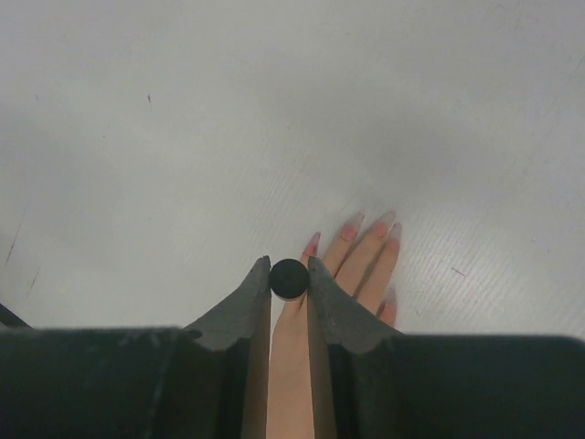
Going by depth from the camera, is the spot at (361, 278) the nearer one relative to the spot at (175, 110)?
yep
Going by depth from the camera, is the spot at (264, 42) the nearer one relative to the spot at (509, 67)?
nope
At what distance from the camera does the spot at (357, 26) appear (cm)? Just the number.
26.9
